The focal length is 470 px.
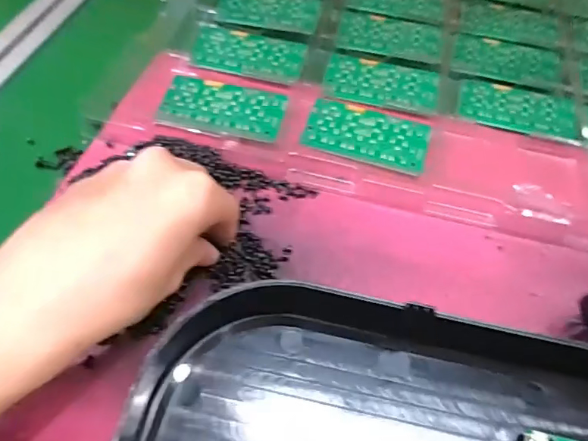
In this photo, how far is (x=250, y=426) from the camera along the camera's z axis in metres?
0.244

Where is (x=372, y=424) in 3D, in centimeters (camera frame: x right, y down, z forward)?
(4.1, 10.7, 25.1)

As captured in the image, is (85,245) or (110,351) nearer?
(85,245)

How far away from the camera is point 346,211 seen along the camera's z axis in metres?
0.328

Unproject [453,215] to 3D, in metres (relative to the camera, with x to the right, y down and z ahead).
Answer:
(0.112, -0.004, 0.329)

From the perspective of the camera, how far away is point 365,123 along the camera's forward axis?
0.362 m

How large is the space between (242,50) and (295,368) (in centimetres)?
27.0

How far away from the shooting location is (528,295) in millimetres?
302

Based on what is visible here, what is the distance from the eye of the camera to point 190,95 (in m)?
0.365

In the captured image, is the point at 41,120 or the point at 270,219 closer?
the point at 270,219

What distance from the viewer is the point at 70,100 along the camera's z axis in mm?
356

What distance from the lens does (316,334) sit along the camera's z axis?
27.6cm

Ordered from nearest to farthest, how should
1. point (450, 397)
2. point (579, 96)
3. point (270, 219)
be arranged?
point (450, 397)
point (270, 219)
point (579, 96)

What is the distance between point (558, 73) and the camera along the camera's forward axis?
1.372 ft

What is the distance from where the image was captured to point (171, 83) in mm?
372

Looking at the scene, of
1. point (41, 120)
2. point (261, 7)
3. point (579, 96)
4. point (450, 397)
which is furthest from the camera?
point (261, 7)

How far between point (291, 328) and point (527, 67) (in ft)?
1.080

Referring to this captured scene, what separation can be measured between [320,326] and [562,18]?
0.424 meters

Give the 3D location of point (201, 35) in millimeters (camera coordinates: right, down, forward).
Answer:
(-80, -162, 409)

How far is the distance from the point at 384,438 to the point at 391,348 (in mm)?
48

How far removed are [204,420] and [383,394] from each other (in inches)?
3.77

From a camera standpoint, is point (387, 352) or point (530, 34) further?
point (530, 34)

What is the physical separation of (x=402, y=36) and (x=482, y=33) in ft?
0.274
